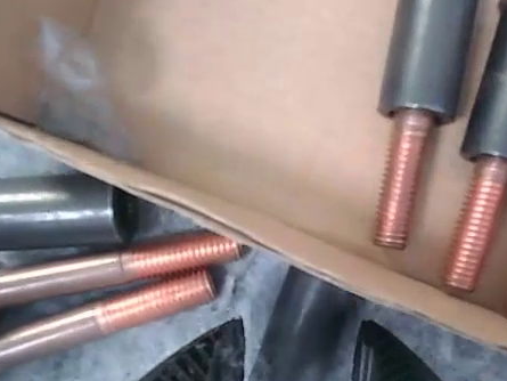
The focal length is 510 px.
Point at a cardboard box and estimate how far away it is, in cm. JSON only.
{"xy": [203, 50], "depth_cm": 13.9}
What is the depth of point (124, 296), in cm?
13.9
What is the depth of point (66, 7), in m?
0.13
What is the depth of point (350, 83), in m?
0.14
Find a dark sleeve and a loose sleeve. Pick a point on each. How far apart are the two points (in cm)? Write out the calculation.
Dark sleeve: pixel (302, 323), depth ~ 13.4 cm
Loose sleeve: pixel (46, 212), depth ~ 13.1 cm
Offset across the image ~ 7.1 cm
Depth offset = 13.4 - 13.1 = 0.3 cm
Straight-line distance = sqrt(offset across the image**2 + depth offset**2) = sqrt(7.1**2 + 0.3**2) = 7.1 cm
